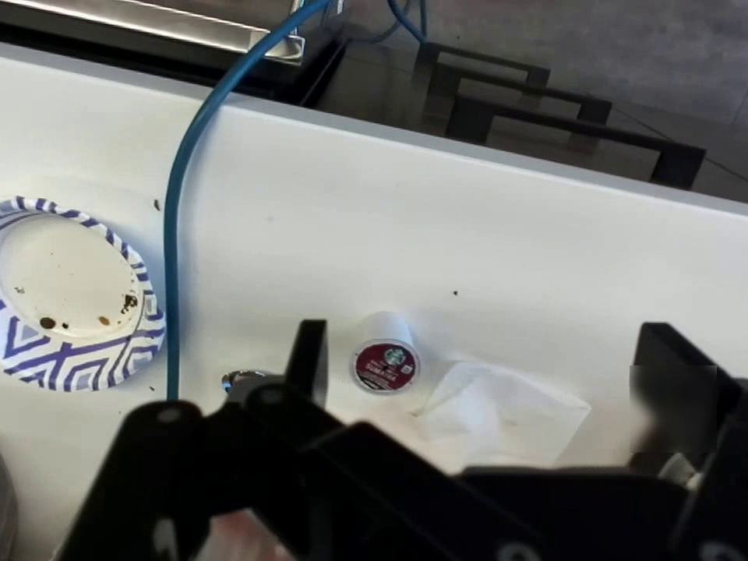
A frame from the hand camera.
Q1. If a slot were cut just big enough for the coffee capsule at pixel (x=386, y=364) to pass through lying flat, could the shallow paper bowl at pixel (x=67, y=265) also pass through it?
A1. No

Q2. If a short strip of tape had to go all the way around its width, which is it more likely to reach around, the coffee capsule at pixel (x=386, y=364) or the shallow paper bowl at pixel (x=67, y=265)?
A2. The coffee capsule

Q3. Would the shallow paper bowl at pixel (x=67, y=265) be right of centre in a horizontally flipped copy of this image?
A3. Yes

